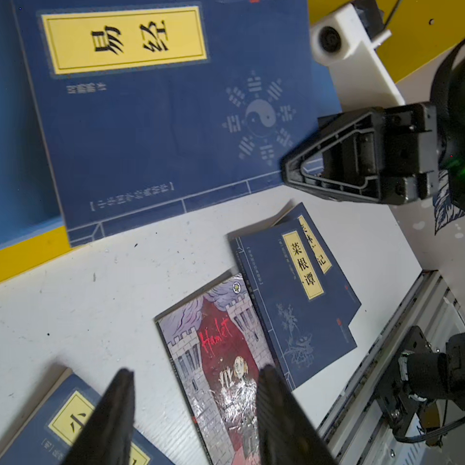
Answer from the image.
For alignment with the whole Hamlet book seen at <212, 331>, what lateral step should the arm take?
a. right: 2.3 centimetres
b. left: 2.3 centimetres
a.
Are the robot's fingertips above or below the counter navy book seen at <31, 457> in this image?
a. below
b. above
b.
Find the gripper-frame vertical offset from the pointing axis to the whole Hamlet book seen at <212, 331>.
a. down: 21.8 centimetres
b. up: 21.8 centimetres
a.
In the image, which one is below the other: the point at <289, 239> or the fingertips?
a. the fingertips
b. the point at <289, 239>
a.
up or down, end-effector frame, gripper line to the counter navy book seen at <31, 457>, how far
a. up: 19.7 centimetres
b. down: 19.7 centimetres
b.
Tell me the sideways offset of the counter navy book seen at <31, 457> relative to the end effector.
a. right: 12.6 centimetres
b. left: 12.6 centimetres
b.
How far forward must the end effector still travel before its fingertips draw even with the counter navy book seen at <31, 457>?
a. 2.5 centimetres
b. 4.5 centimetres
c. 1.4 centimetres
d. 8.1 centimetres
d.
